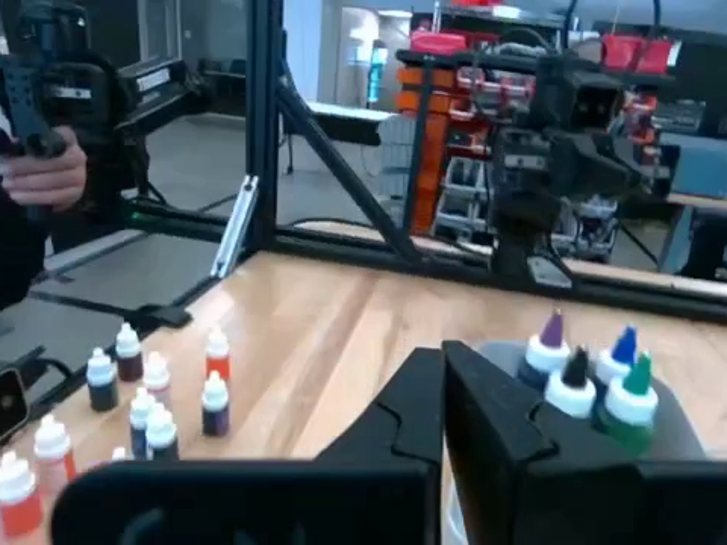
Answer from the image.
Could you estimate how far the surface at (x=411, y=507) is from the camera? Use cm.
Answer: 3.6 cm
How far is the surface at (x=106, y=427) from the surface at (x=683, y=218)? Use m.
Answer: 2.573 m
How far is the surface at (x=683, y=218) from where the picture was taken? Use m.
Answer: 2.248 m
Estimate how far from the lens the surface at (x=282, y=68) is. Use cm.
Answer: 63.2 cm
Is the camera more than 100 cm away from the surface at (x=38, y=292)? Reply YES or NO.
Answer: YES
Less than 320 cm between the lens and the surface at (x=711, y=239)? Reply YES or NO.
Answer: YES
